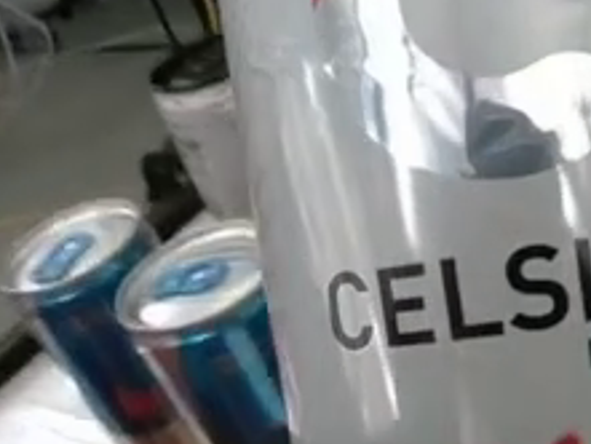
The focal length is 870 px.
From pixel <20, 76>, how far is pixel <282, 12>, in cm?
~497.7cm
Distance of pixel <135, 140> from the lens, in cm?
~356.1cm
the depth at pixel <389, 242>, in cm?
~7.8cm
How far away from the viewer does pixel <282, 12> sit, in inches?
~3.4in
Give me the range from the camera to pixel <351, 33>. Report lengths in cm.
~8.1cm
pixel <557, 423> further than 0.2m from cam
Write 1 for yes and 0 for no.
0
